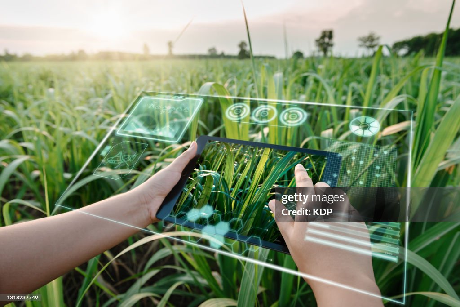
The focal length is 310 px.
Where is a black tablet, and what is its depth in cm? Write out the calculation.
Location: (241, 188)
Edges: (157, 214), (340, 159)
Size in the image = sqrt((340 - 157)^2 + (214 - 159)^2) = 191 px
Physical size ≈ 23.0 cm
Depth = focal length * physical size / size in the image = 310 * 23.0 / 191 = 37.3 cm
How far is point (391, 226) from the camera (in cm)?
31.6
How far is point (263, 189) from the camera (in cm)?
35.8
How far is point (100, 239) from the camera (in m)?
0.367
